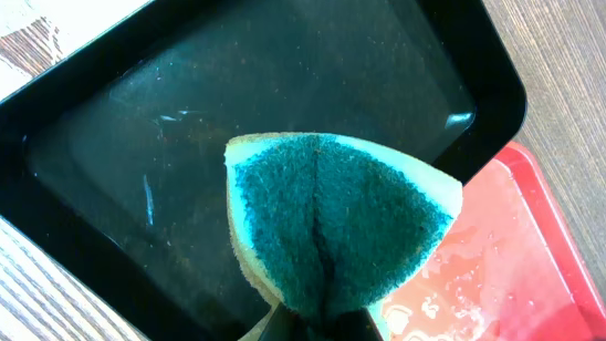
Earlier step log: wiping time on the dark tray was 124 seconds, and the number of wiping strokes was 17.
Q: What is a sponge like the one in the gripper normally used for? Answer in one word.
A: Cleaning
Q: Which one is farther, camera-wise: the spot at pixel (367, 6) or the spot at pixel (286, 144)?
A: the spot at pixel (367, 6)
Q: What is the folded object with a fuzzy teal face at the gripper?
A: It is a sponge.
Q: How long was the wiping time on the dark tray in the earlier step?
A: The wiping time on the dark tray was 124 seconds.
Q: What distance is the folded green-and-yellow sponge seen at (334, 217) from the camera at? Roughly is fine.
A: 83 mm from the camera.
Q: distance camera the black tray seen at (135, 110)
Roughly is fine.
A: Approximately 206 mm.
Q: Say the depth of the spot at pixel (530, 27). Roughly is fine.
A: It's roughly 283 mm from the lens.
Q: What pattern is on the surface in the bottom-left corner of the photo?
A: It has thin, parallel stripes.
